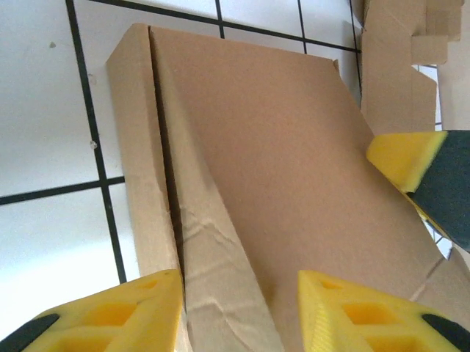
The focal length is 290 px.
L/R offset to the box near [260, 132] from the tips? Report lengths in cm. 1.0 centimetres to the right, approximately.
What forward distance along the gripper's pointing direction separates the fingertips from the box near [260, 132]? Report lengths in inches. Roughly 2.4 inches ahead of the tips.
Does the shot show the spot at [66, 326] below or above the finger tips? In the shot, the spot at [66, 326] is below the finger tips.
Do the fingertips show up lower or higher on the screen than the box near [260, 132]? In the shot, the fingertips appear lower than the box near [260, 132].
